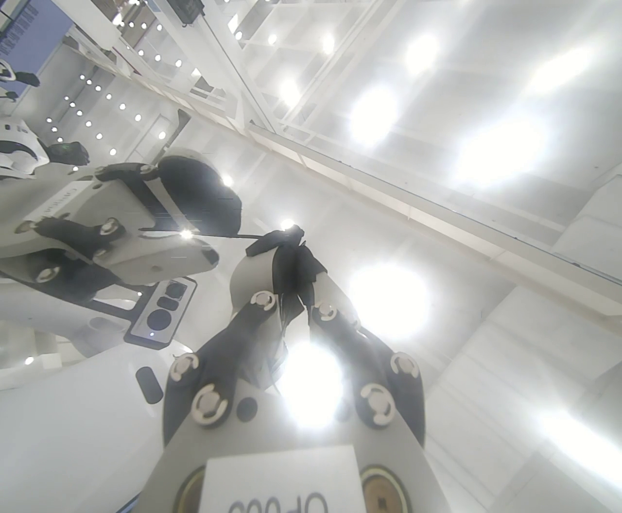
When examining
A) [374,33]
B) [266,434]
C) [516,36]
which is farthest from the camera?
[374,33]

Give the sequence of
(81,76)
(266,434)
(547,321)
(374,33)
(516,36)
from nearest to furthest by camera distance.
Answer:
(266,434) → (547,321) → (516,36) → (374,33) → (81,76)

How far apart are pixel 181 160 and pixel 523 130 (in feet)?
10.359

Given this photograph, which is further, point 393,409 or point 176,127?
point 176,127

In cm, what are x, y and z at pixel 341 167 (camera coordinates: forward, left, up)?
(271.8, -53.5, 109.9)

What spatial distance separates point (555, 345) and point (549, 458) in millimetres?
887

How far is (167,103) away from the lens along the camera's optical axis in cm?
550.0

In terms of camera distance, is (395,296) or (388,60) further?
(388,60)

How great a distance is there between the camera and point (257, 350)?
3.64 inches

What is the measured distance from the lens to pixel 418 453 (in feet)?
0.199

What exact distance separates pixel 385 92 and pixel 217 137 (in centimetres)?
371.6

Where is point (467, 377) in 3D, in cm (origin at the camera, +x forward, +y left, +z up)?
(214.9, -166.7, -121.4)

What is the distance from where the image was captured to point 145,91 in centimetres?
553.6

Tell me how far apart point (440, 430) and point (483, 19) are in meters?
5.010

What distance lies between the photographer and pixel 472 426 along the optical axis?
200.4cm

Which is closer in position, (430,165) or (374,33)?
(430,165)

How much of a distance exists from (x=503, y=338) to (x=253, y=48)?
6228 millimetres

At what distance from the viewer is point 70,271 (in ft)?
0.382

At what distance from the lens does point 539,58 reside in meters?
2.359

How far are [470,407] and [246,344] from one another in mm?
2929

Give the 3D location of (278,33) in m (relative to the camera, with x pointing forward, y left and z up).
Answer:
(4.251, 0.403, 4.338)

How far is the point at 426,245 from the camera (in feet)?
9.358

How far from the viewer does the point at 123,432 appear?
299 millimetres
